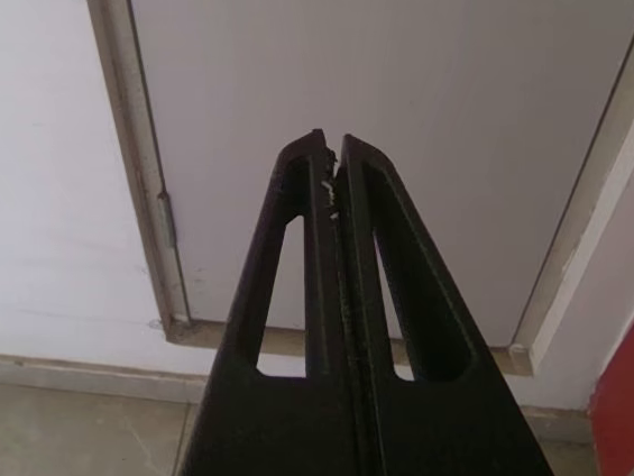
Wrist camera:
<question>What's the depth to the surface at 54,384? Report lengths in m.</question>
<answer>1.280 m</answer>
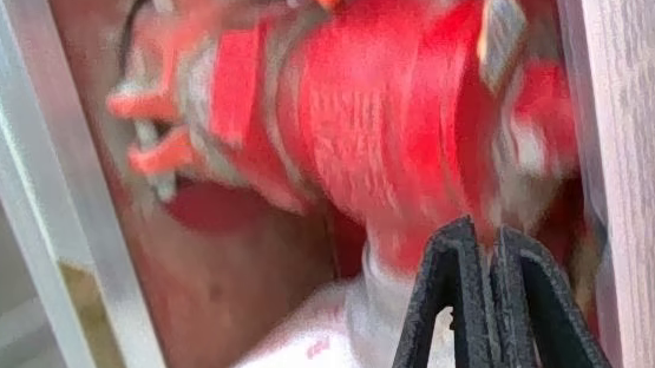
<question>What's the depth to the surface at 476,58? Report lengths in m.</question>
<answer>0.265 m</answer>
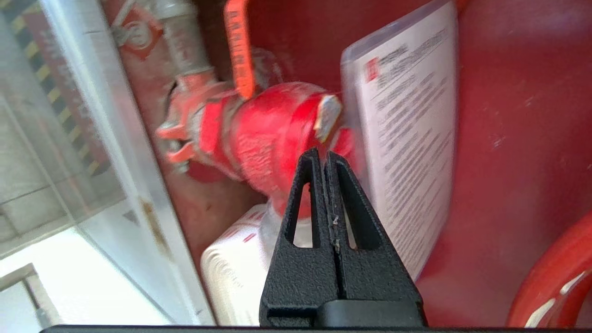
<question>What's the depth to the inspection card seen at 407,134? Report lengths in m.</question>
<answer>0.173 m</answer>
